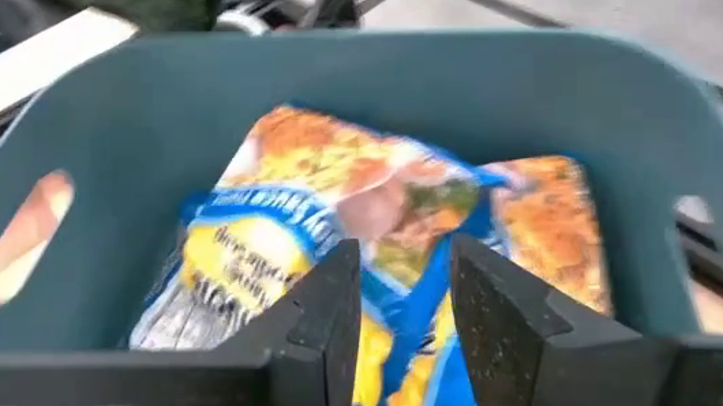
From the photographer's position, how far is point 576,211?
0.635 ft

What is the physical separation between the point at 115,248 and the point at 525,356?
9.69 inches

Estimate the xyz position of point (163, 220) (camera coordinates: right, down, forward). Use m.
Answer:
(-0.122, 0.010, 0.270)

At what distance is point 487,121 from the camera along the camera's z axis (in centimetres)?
21.6

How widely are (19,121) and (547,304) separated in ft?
0.75

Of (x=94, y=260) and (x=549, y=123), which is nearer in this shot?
(x=549, y=123)

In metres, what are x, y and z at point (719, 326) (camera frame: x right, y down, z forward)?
(0.180, 0.062, 0.223)

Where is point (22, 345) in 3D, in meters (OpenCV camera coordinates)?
(-0.149, 0.063, 0.193)

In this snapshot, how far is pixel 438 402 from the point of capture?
16.2 cm

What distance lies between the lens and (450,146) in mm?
231

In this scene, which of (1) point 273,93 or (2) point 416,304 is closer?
(2) point 416,304

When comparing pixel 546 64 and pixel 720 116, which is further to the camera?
pixel 546 64

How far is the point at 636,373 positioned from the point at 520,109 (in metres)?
0.18

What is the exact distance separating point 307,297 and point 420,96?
0.528ft

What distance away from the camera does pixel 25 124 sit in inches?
7.81

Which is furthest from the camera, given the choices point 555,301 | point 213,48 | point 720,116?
point 213,48

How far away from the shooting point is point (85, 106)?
0.21 m

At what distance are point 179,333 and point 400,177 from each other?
132mm

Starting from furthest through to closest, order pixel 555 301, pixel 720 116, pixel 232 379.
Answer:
pixel 720 116, pixel 555 301, pixel 232 379

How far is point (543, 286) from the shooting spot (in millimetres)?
78

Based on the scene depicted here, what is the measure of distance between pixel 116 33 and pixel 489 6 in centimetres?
166.1

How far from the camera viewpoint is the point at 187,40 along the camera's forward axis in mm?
212

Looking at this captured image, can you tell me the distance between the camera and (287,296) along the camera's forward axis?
0.246 ft
